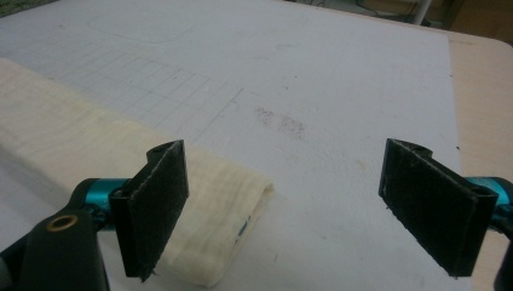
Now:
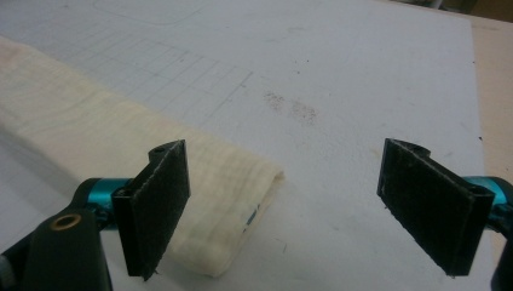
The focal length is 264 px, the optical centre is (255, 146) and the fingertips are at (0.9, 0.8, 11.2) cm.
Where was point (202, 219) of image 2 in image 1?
[196, 232]
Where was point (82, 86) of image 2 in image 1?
[78, 105]
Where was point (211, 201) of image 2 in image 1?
[204, 214]
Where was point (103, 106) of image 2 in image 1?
[98, 124]
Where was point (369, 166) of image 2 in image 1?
[355, 177]
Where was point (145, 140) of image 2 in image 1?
[141, 156]
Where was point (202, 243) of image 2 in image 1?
[196, 254]
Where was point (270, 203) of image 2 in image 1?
[260, 214]
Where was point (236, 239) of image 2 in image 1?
[229, 250]
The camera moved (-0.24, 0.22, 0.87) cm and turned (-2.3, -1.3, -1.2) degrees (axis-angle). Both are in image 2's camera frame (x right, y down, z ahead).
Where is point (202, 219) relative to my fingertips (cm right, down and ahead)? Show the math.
Match in image 1: (196, 232)
Lens distortion: small
Corrected for the turn = (196, 232) rotated by (2.3, 1.3, 1.2) degrees = (201, 219)
Shift in x = 201 - 202 = -1 px, too small to triangulate
Estimated depth ~ 13.0 cm
Right of the camera = (x - centre x) * depth / focal length = (202 - 255) * 13.0 / 264 = -2.6 cm
Down from the camera = (y - centre y) * depth / focal length = (219 - 146) * 13.0 / 264 = 3.6 cm
Offset = (right, down, depth) - fingertips = (-2.6, 3.6, 13.0) - (0.9, 0.8, 11.2) = (-3.5, 2.8, 1.8) cm
Between the fingers? no
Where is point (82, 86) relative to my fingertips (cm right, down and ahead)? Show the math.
Match in image 1: (78, 105)
Lens distortion: small
Corrected for the turn = (78, 105) rotated by (2.3, 1.3, 1.2) degrees = (86, 91)
Shift in y = 91 - 86 = 5 px, too small to triangulate
Estimated depth ~ 21.5 cm
Right of the camera = (x - centre x) * depth / focal length = (82 - 255) * 21.5 / 264 = -14.1 cm
Down from the camera = (y - centre y) * depth / focal length = (86 - 146) * 21.5 / 264 = -4.9 cm
Offset = (right, down, depth) - fingertips = (-14.1, -4.9, 21.5) - (0.9, 0.8, 11.2) = (-15.0, -5.7, 10.3) cm
Between the fingers? no
